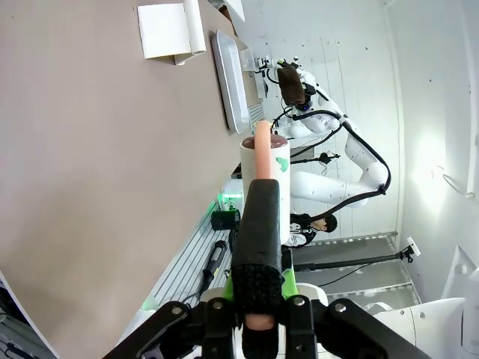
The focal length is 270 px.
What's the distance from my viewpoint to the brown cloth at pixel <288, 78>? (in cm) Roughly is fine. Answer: Approximately 101 cm.
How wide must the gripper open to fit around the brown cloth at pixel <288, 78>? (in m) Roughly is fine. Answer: Just about 0.09 m.
